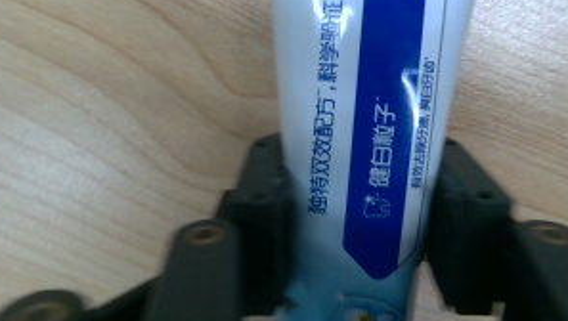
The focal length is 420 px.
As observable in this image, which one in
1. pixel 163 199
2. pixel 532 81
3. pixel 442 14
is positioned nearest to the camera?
pixel 442 14

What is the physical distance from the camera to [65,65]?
11.4 cm

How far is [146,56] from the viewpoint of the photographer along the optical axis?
0.111m

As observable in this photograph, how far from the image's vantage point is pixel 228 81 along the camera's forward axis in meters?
0.110

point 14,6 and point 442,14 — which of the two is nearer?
point 442,14

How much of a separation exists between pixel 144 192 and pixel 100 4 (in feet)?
0.169

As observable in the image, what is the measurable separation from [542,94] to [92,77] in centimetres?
11.8

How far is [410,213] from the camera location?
0.069m

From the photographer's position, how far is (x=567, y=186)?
107mm

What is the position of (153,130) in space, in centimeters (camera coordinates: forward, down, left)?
(11.7, -0.8, 3.5)

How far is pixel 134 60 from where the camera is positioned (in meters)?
0.111

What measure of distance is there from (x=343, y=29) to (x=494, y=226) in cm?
4.1

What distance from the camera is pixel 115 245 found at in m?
0.129

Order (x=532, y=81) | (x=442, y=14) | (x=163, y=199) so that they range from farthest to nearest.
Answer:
1. (x=163, y=199)
2. (x=532, y=81)
3. (x=442, y=14)

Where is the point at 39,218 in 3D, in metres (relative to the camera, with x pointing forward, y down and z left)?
(0.129, 0.017, 0.072)

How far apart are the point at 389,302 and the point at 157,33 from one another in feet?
0.279

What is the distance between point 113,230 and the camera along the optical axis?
0.418 ft

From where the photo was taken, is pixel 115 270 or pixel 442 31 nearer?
pixel 442 31

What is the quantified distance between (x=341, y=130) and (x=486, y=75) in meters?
0.057

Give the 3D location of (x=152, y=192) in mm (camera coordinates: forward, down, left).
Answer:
(122, 9, 37)

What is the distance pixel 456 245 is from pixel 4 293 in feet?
0.454

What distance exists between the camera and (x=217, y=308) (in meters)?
0.054

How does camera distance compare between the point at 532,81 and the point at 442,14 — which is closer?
the point at 442,14
